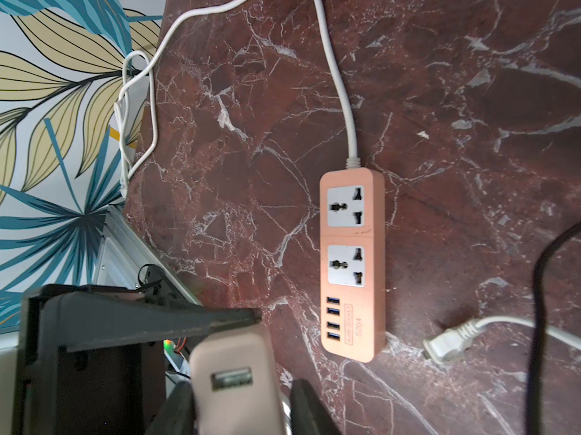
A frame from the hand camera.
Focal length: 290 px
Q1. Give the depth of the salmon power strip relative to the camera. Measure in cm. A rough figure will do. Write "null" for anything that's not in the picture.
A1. 27 cm

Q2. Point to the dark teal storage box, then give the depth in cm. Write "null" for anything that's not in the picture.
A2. null

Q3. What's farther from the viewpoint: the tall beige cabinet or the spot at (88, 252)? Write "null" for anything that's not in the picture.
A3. null

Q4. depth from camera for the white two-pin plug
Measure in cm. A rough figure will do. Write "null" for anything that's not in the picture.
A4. 23 cm

